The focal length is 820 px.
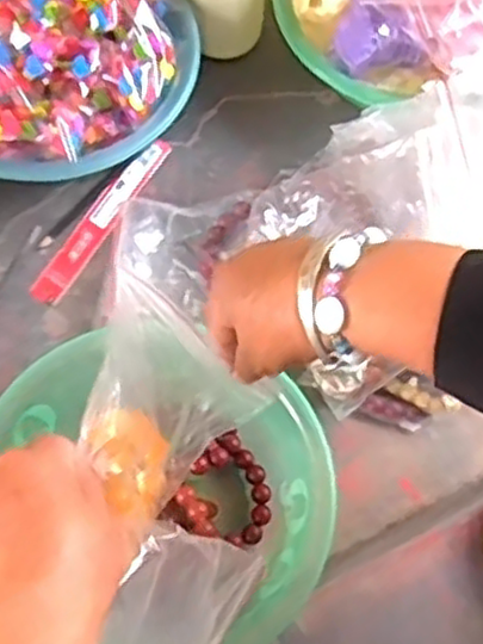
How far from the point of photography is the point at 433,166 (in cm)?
55.7

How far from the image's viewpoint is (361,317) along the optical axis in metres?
0.361

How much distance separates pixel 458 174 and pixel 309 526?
262 millimetres

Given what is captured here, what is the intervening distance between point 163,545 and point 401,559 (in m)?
0.449

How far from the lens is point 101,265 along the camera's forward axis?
679mm

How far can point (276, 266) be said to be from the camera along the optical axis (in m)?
0.392

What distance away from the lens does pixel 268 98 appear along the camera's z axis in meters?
0.747

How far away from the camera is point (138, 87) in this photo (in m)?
0.650

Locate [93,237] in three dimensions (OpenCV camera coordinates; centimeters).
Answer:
(-12.2, -6.9, 68.2)

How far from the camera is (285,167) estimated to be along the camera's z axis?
720 millimetres

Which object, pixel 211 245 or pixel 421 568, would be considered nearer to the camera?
pixel 211 245

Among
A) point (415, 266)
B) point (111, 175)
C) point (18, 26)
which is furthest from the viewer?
point (111, 175)

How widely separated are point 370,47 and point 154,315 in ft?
1.079

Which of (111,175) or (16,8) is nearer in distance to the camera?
(16,8)

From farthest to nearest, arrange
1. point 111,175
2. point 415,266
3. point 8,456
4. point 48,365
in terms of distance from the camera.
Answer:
point 111,175 > point 48,365 > point 415,266 > point 8,456

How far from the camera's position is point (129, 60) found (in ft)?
2.140

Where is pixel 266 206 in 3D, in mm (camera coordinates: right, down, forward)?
(19, -88, 634)

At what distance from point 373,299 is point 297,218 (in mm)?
261

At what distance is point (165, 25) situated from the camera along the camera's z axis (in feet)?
2.213

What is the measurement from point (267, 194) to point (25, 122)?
0.188 m

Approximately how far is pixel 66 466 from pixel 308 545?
24.8 centimetres

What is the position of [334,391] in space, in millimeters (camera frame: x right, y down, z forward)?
(69, 52, 605)

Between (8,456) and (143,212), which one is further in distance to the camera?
(143,212)
